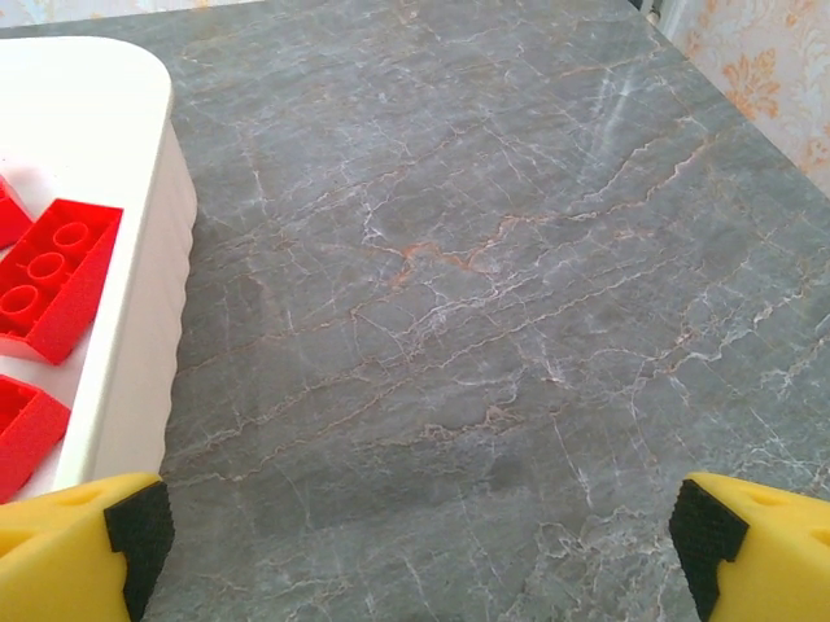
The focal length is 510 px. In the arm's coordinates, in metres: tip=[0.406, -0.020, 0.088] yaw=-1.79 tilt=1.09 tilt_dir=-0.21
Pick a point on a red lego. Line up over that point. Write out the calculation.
Red lego: at (52, 279)
Where the gripper would land: (427, 567)
Gap right in the image ≈ -0.136 m
Gap up in the image ≈ 0.089 m
Image right, in the arm's axes = (cos(yaw), sin(yaw)) = (cos(-1.79), sin(-1.79)) = (-0.217, -0.976)
Image up, in the arm's axes = (-sin(yaw), cos(yaw)) = (0.976, -0.217)
Move = gap right × image right + gap up × image up = -0.136 × (-0.217, -0.976) + 0.089 × (0.976, -0.217) = (0.116, 0.113) m
Goal = tip + move = (0.406, -0.020) + (0.116, 0.113) = (0.522, 0.093) m
Distance to move = √(0.116² + 0.113²) = 0.162 m
Already lined up (within 0.02 m)? 0.162 ≥ 0.02, so no
